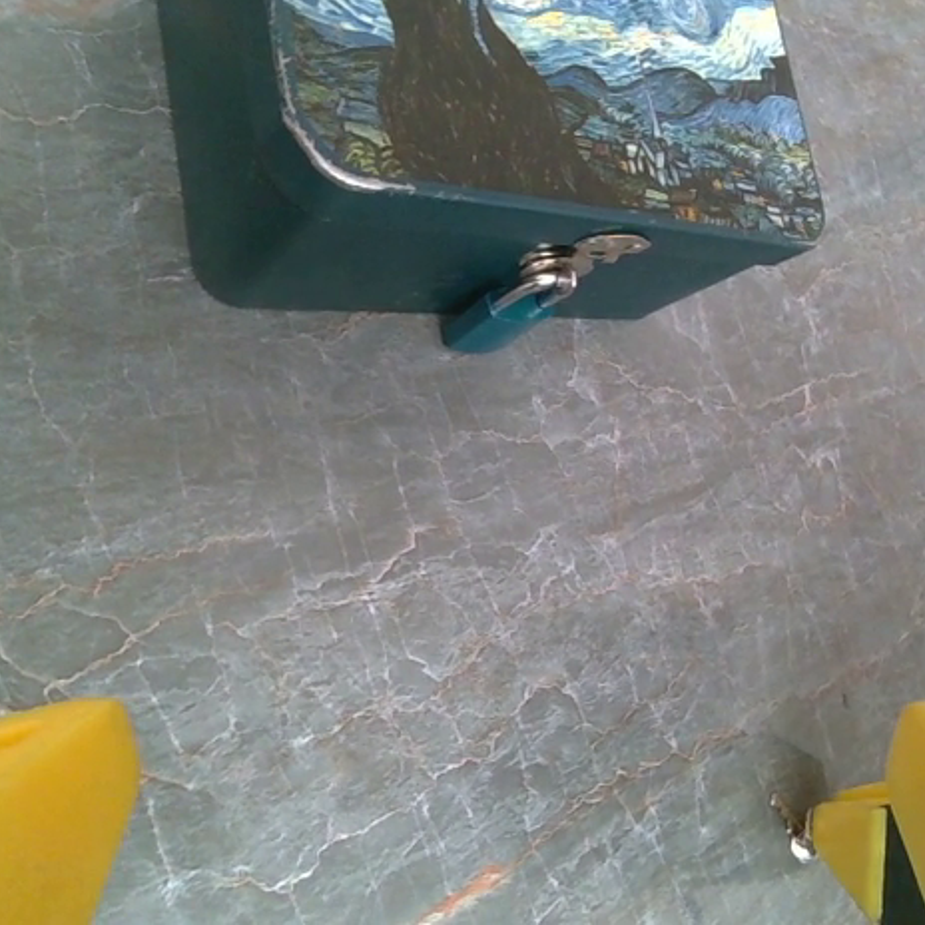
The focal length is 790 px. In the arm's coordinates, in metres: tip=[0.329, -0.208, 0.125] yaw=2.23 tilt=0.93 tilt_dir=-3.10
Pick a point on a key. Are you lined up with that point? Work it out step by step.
Key: pixel (794, 832)
Where the gripper would land if lowered vertically: (215, 701)
Gap right in the image ≈ 0.214 m
Gap up in the image ≈ -0.054 m
Image right, in the arm's axes = (cos(yaw), sin(yaw)) = (cos(2.23), sin(2.23)) = (-0.612, 0.790)
Image up, in the arm's axes = (-sin(yaw), cos(yaw)) = (-0.790, -0.612)
Move = gap right × image right + gap up × image up = 0.214 × (-0.612, 0.790) + (-0.054) × (-0.790, -0.612) = (-0.088, 0.202) m
Goal = tip + move = (0.329, -0.208) + (-0.088, 0.202) = (0.241, -0.006) m
Length of the move = √((-0.088)² + 0.202²) = 0.220 m
Lined up (within 0.02 m)? 0.220 ≥ 0.02, so no
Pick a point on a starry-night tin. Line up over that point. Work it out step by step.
Starry-night tin: pixel (531, 88)
Where the gripper would land if lowered vertically: (215, 701)
Gap right in the image ≈ 0.034 m
Gap up in the image ≈ 0.132 m
Image right, in the arm's axes = (cos(yaw), sin(yaw)) = (cos(2.23), sin(2.23)) = (-0.612, 0.790)
Image up, in the arm's axes = (-sin(yaw), cos(yaw)) = (-0.790, -0.612)
Move = gap right × image right + gap up × image up = 0.034 × (-0.612, 0.790) + 0.132 × (-0.790, -0.612) = (-0.125, -0.054) m
Goal = tip + move = (0.329, -0.208) + (-0.125, -0.054) = (0.204, -0.262) m
Length of the move = √((-0.125)² + (-0.054)²) = 0.136 m
Already lined up (within 0.02 m)? 0.136 ≥ 0.02, so no
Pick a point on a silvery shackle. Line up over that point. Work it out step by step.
Silvery shackle: pixel (561, 272)
Where the gripper would land if lowered vertically: (215, 701)
Gap right in the image ≈ 0.067 m
Gap up in the image ≈ 0.109 m
Image right, in the arm's axes = (cos(yaw), sin(yaw)) = (cos(2.23), sin(2.23)) = (-0.612, 0.790)
Image up, in the arm's axes = (-sin(yaw), cos(yaw)) = (-0.790, -0.612)
Move = gap right × image right + gap up × image up = 0.067 × (-0.612, 0.790) + 0.109 × (-0.790, -0.612) = (-0.127, -0.014) m
Goal = tip + move = (0.329, -0.208) + (-0.127, -0.014) = (0.202, -0.222) m
Length of the move = √((-0.127)² + (-0.014)²) = 0.128 m
Already lined up (within 0.02 m)? 0.128 ≥ 0.02, so no
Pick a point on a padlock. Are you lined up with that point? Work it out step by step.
Padlock: pixel (495, 321)
Where the gripper would land if lowered vertically: (215, 701)
Gap right in the image ≈ 0.063 m
Gap up in the image ≈ 0.102 m
Image right, in the arm's axes = (cos(yaw), sin(yaw)) = (cos(2.23), sin(2.23)) = (-0.612, 0.790)
Image up, in the arm's axes = (-sin(yaw), cos(yaw)) = (-0.790, -0.612)
Move = gap right × image right + gap up × image up = 0.063 × (-0.612, 0.790) + 0.102 × (-0.790, -0.612) = (-0.119, -0.013) m
Goal = tip + move = (0.329, -0.208) + (-0.119, -0.013) = (0.210, -0.221) m
Length of the move = √((-0.119)² + (-0.013)²) = 0.120 m
Lined up (within 0.02 m)? 0.120 ≥ 0.02, so no
